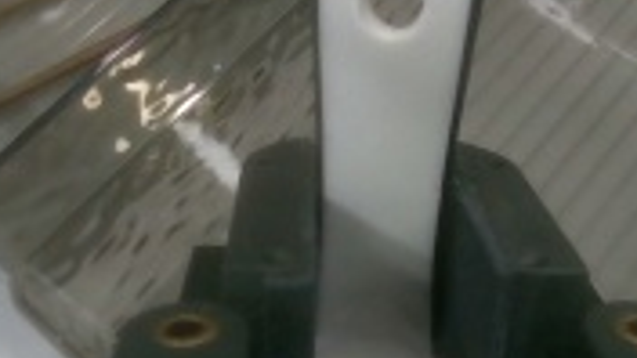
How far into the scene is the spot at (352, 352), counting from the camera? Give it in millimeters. 87mm
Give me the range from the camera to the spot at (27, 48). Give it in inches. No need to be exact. 13in
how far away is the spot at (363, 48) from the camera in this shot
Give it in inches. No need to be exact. 3in
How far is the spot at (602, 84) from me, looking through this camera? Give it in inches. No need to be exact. 12in
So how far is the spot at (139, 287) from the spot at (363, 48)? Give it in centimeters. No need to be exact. 21cm
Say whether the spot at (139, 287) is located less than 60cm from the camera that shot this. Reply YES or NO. YES
